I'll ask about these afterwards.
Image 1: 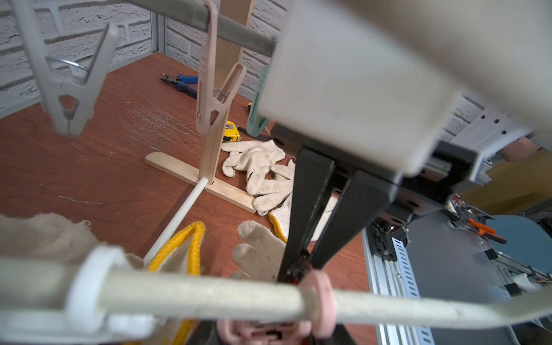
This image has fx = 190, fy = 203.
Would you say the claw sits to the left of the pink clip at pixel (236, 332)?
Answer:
no
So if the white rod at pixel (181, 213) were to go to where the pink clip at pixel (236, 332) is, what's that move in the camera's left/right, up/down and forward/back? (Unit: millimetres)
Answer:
right by 132 millimetres, then down by 4 millimetres, then back by 234 millimetres
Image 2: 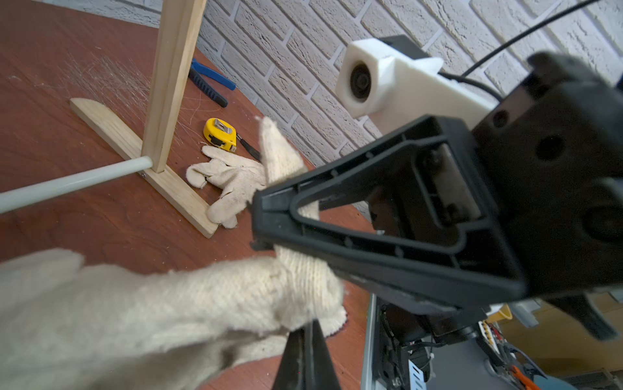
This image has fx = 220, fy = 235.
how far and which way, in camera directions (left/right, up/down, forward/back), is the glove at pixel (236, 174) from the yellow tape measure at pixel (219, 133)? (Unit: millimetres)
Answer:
right by 44 millimetres, then down by 71 millimetres, then back by 42 millimetres
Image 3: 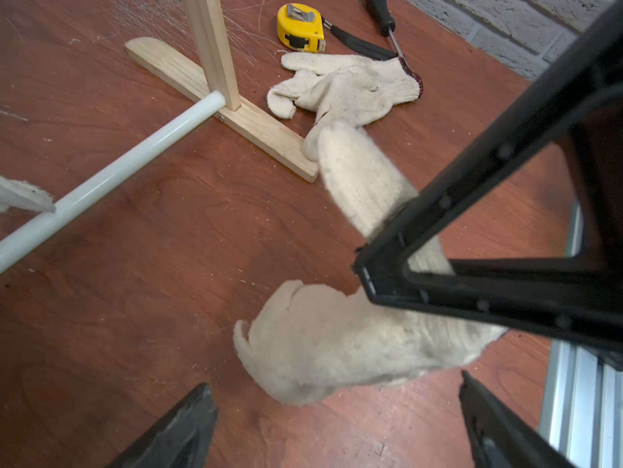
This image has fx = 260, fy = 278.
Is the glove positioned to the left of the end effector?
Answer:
no
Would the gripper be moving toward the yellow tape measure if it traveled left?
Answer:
yes
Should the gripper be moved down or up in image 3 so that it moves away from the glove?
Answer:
down
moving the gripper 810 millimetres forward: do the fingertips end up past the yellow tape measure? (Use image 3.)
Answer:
yes
